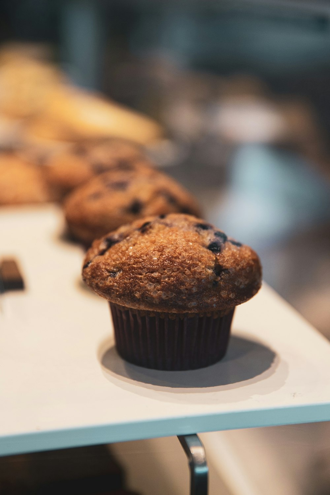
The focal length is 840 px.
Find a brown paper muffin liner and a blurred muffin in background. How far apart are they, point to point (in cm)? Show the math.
Brown paper muffin liner: pixel (170, 338), depth ≈ 43.9 cm
Blurred muffin in background: pixel (123, 200), depth ≈ 54.4 cm
Gap in the image plane ≈ 8.3 cm
Depth gap = 54.4 - 43.9 = 10.5 cm
Distance = √(gap in the image plane² + depth gap²) = √(8.3² + 10.5²) = 13.4 cm
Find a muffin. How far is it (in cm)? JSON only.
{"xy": [171, 288], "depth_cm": 41.7}
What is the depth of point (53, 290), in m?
0.519
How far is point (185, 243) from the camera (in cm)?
43.0
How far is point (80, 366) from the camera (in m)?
0.436
